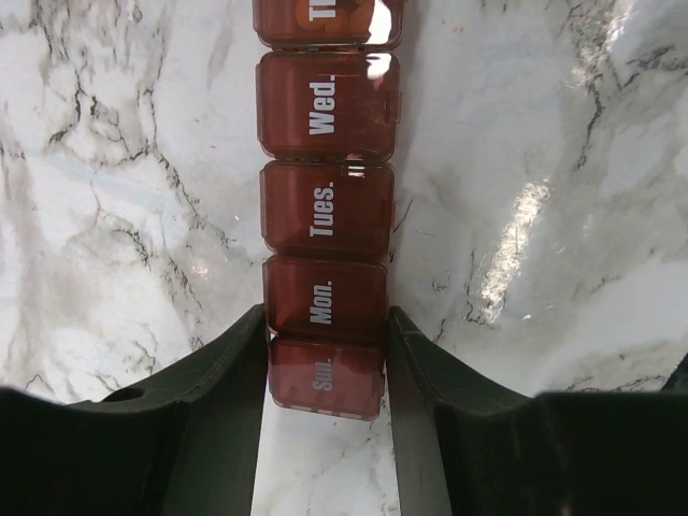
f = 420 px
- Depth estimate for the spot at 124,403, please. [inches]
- Estimated at 2.6 in.
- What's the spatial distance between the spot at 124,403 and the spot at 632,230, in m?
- I get 0.146 m.
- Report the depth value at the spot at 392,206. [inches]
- That's 4.7 in.
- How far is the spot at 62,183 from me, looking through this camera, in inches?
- 6.6 in or so.
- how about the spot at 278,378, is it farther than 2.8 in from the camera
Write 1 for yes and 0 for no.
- 1
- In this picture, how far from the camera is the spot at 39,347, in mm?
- 200 mm from the camera.
